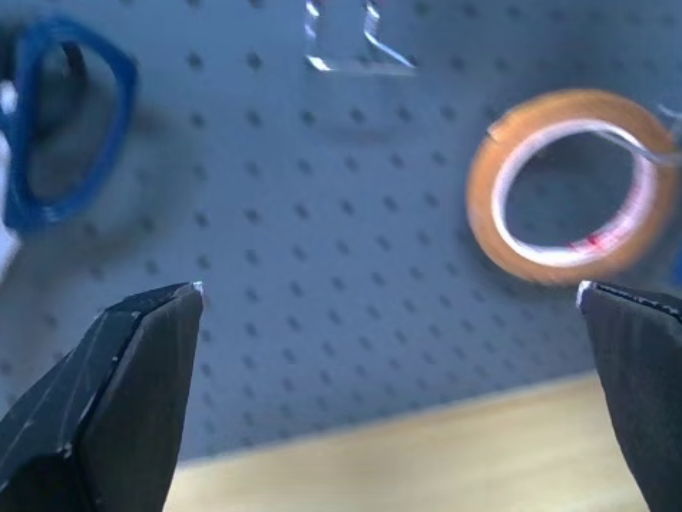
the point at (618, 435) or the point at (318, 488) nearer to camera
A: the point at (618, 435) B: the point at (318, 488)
A
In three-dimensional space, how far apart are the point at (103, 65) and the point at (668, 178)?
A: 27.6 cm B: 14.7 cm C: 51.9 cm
A
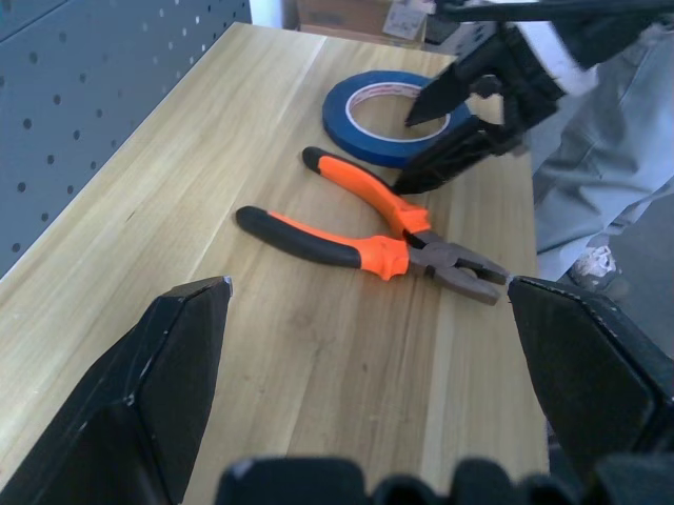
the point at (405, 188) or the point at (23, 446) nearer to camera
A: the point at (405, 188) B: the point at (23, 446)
B
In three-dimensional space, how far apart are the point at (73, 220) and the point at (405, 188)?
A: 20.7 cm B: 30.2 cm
A
